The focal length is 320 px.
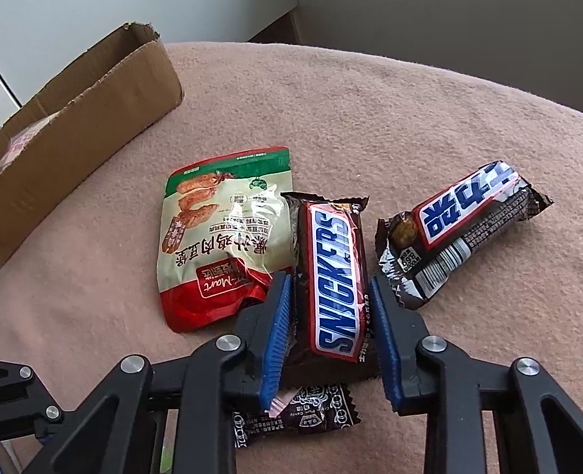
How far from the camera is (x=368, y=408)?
10.6 cm

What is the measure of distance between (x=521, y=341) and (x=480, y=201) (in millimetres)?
61

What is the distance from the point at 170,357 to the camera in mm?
135

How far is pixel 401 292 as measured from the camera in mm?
115

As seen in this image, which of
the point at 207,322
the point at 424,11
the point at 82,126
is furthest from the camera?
the point at 424,11

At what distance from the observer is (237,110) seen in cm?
21.5

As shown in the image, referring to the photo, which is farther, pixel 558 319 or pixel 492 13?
pixel 492 13

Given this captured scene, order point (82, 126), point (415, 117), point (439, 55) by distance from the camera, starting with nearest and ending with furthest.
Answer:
point (415, 117), point (82, 126), point (439, 55)

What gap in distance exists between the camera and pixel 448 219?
0.115 m

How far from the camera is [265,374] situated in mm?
77

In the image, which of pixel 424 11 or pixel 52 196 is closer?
pixel 52 196

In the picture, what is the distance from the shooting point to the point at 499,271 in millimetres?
115

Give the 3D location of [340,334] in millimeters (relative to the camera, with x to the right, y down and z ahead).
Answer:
(16, 33, 103)

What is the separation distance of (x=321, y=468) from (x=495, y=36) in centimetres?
67.5

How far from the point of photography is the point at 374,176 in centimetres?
15.6

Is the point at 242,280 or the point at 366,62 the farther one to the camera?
the point at 366,62

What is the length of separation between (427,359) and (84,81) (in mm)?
416

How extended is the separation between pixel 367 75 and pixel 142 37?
0.813ft

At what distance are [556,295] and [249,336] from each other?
12.4 cm

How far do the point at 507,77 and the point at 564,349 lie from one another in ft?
2.041

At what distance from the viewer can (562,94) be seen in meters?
0.416

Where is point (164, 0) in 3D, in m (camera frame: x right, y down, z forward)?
(-0.222, -0.370, 0.384)

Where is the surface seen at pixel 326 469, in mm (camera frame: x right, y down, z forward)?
(10, 88, 96)
